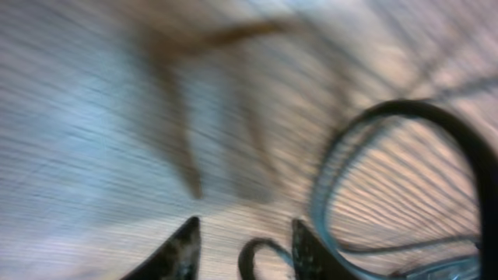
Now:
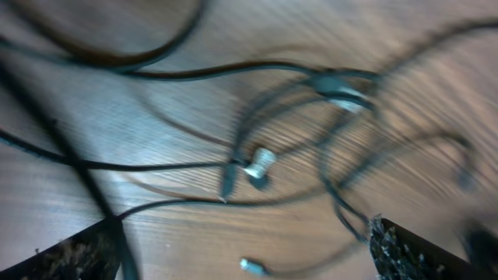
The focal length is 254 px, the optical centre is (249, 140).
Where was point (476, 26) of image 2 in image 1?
out of view
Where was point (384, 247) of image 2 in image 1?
on the gripper
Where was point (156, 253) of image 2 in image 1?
out of view
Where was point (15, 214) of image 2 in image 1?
out of view
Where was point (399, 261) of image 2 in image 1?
on the gripper
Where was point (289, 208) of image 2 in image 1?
out of view
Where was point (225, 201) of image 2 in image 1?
out of view
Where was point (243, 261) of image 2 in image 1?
out of view
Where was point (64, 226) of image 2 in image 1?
out of view
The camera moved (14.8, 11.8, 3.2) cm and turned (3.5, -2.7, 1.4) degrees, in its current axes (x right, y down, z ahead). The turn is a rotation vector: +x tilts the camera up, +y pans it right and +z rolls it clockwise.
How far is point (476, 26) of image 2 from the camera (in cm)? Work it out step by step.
Same point in image 1: out of view, so can't triangulate
Estimated depth ≈ 13.9 cm
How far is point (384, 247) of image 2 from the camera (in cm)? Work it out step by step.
Same point in image 1: it moves with the camera, so can't triangulate
Estimated depth ≈ 8.5 cm
